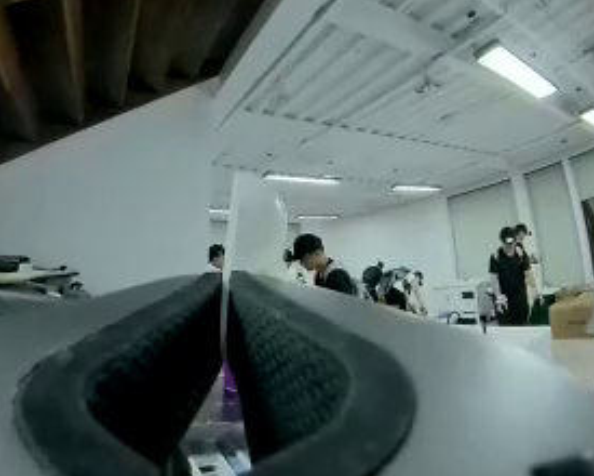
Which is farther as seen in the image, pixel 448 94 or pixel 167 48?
pixel 448 94

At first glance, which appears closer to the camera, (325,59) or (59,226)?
(59,226)

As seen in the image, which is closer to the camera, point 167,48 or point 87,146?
point 167,48

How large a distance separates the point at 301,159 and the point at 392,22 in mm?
2827

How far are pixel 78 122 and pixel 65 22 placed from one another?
962 millimetres

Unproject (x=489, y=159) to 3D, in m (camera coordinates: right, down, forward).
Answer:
(2.912, -0.989, 4.659)

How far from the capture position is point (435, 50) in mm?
1897

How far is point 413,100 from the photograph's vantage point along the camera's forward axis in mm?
2988

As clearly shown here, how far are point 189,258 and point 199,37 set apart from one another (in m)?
1.403

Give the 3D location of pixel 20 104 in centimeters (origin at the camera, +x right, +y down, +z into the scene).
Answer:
(-122.1, -50.2, 103.7)

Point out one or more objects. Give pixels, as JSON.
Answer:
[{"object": "thin white scoop handle", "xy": [258, 223]}]

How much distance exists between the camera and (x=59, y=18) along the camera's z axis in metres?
0.725

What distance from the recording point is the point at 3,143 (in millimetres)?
1354

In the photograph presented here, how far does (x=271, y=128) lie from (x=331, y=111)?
2.133 ft

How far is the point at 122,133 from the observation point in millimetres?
1792

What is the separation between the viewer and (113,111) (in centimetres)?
170.8

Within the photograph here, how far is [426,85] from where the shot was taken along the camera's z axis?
2.060m

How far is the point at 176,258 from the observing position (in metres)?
2.075
